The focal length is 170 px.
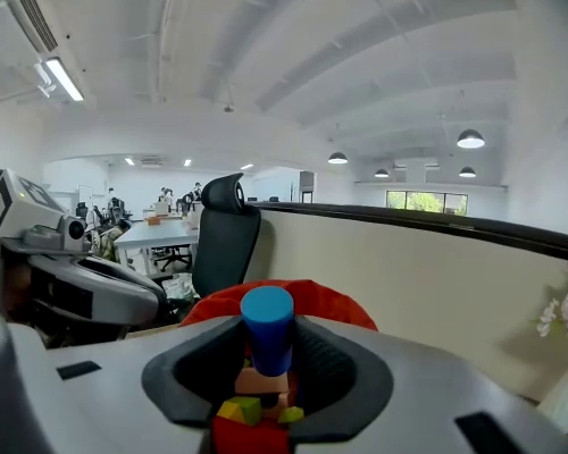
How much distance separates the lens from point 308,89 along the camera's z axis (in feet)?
10.166

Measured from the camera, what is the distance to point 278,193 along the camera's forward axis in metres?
5.615

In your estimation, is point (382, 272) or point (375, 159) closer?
point (382, 272)

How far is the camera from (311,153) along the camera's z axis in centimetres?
515.3

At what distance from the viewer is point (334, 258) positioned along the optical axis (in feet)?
1.505

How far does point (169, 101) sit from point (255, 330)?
15.821 feet

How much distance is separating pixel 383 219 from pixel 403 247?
75mm

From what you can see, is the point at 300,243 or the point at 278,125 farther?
the point at 278,125

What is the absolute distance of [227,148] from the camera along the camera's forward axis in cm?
408.7

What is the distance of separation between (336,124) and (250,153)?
248.9cm

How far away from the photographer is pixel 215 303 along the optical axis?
0.539 ft

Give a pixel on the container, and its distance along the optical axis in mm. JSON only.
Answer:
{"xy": [330, 297], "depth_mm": 185}

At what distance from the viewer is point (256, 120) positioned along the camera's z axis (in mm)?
4112

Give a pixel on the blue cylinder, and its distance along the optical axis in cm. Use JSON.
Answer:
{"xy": [268, 329], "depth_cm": 9.2}

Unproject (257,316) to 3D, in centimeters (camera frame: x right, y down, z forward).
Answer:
(-1.5, 5.3, 9.3)

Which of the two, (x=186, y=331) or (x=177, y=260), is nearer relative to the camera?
(x=186, y=331)

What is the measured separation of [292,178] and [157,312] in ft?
18.790

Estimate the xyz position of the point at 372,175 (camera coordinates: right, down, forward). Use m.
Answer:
(3.110, -1.816, 5.624)

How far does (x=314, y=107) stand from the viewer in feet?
12.120
